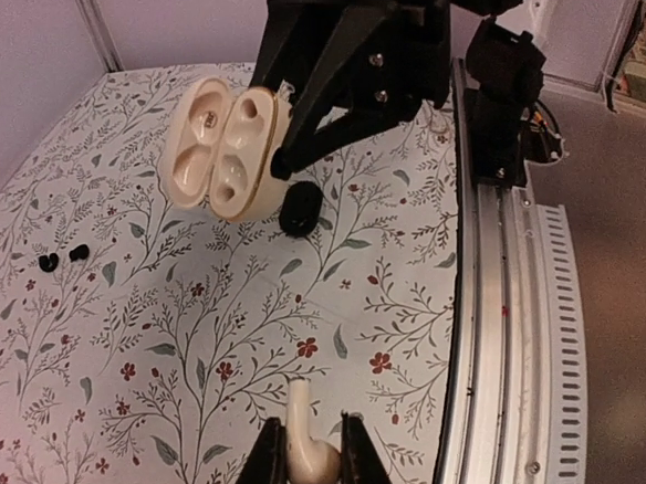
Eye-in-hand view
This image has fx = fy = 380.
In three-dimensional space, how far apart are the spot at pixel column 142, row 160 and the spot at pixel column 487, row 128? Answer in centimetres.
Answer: 45.8cm
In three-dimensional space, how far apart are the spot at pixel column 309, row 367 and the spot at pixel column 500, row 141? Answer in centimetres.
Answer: 34.8cm
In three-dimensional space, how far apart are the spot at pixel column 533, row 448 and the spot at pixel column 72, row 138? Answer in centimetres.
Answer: 75.8cm
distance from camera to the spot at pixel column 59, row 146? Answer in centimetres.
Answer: 53.1cm
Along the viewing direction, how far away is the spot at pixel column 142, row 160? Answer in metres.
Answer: 0.476m
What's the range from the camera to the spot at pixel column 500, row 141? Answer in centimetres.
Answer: 42.5cm
